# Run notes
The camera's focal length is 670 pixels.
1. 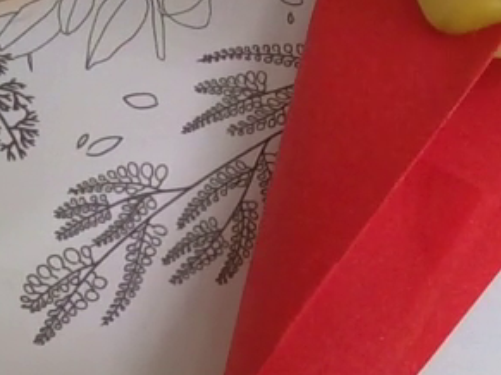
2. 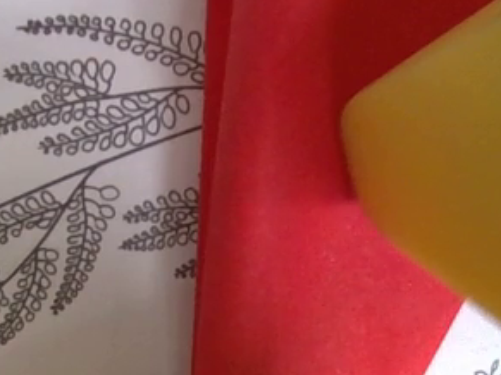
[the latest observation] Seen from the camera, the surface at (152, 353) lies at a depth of 8.6 cm.
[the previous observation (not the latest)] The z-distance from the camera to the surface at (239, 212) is 11.0 cm.
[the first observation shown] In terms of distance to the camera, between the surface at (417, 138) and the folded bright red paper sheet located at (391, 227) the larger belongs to the folded bright red paper sheet located at (391, 227).
